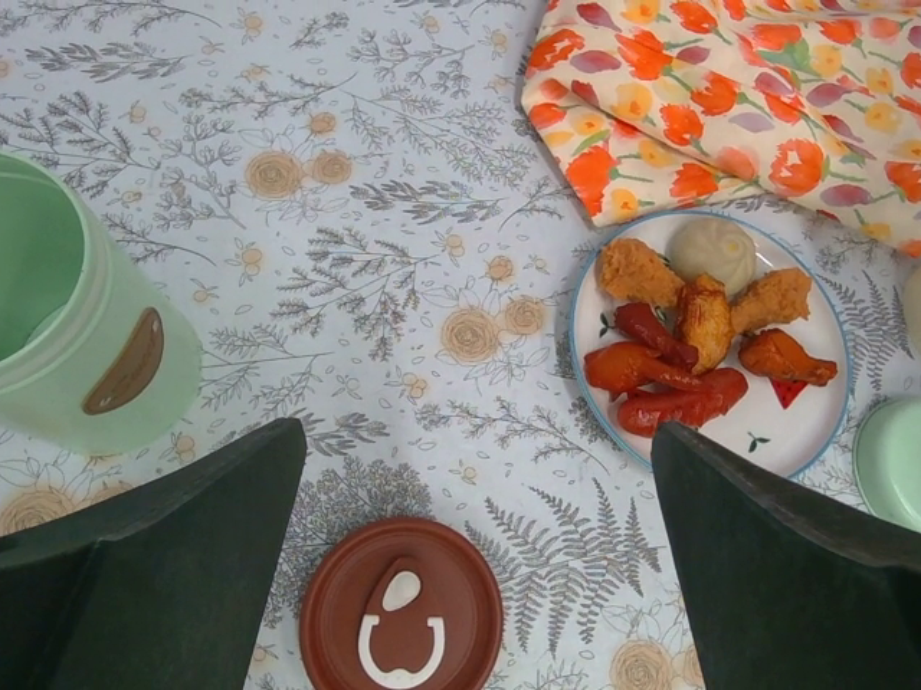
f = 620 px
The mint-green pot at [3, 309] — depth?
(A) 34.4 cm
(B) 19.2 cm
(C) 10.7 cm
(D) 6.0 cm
(A) 34.4 cm

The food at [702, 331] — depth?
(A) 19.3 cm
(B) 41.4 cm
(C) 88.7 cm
(B) 41.4 cm

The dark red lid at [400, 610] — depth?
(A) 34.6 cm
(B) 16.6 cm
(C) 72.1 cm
(A) 34.6 cm

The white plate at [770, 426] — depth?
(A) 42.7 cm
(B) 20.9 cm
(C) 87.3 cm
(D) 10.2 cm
(A) 42.7 cm

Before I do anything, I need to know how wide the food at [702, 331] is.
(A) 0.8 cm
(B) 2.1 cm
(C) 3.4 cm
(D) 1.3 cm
(C) 3.4 cm

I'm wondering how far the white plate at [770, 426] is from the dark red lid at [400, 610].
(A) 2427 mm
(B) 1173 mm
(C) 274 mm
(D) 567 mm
(C) 274 mm

